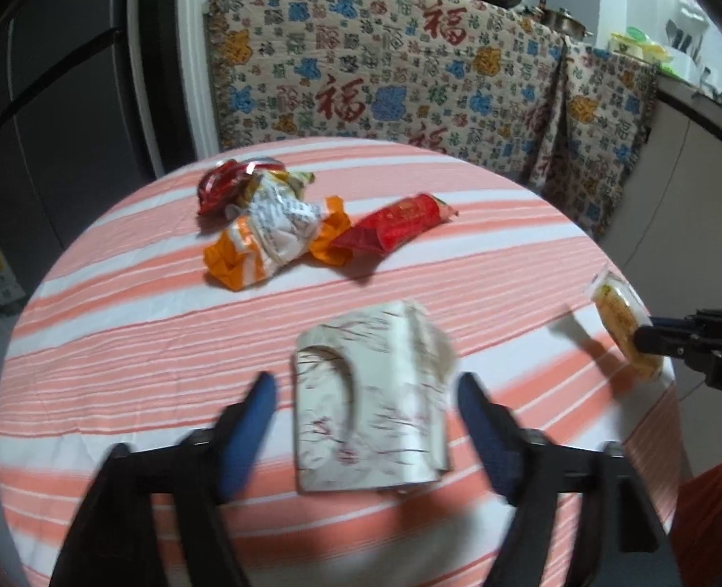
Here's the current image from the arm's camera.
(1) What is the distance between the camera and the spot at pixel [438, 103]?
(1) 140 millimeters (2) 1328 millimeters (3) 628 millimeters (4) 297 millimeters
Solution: 3
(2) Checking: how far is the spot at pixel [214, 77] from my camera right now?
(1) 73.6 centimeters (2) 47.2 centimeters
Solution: 2
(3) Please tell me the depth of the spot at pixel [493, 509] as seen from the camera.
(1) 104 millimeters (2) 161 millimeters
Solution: 1
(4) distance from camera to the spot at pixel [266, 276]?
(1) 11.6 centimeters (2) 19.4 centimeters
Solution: 2
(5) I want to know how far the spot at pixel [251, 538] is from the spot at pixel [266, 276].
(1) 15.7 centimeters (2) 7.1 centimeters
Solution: 1
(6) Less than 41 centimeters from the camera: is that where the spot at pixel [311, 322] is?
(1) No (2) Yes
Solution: 2
